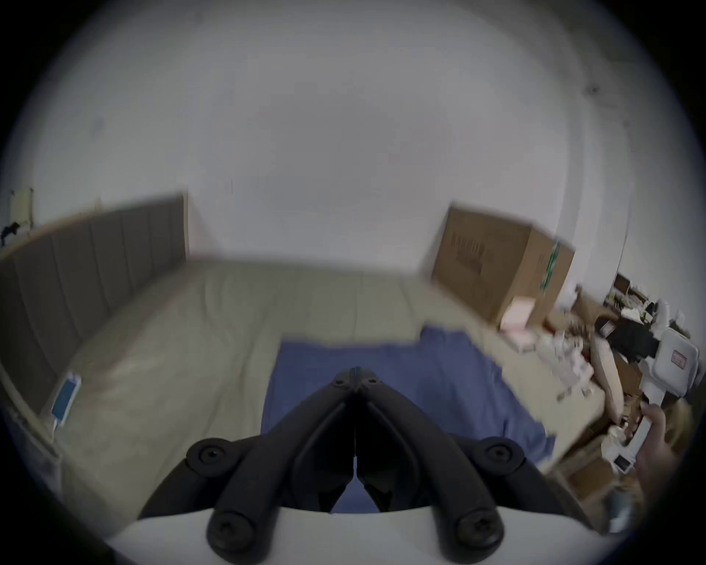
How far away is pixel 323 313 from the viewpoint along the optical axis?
692mm

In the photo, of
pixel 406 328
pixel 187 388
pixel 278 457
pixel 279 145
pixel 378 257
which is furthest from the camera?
pixel 378 257

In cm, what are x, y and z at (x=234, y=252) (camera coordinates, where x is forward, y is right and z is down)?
(103.3, -65.9, -17.1)

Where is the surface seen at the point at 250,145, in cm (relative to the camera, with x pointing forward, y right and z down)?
(82.4, -51.8, -69.5)

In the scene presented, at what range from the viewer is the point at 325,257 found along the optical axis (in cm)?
114.5

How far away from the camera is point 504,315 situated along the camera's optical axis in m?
0.765

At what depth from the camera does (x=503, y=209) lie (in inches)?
47.64

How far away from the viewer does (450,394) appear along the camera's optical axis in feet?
1.440

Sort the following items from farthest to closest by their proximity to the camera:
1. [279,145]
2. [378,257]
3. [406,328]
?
1. [378,257]
2. [279,145]
3. [406,328]

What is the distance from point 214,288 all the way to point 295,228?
52.4 centimetres

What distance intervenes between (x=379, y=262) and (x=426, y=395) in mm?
877

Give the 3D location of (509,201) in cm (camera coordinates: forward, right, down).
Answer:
(119.0, 114.9, -60.8)

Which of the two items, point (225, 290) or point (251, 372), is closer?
point (251, 372)

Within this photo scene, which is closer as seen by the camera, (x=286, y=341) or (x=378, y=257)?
(x=286, y=341)

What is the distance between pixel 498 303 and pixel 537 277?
243mm

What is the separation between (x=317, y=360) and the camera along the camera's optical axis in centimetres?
48.3

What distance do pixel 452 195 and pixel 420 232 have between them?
0.322 meters

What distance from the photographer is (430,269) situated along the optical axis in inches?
51.28

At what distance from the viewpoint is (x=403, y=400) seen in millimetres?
75

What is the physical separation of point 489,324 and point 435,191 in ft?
2.596

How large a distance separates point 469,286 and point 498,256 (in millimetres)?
234

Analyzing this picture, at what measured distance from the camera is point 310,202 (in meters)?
1.009

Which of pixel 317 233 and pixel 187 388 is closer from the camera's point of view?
pixel 187 388
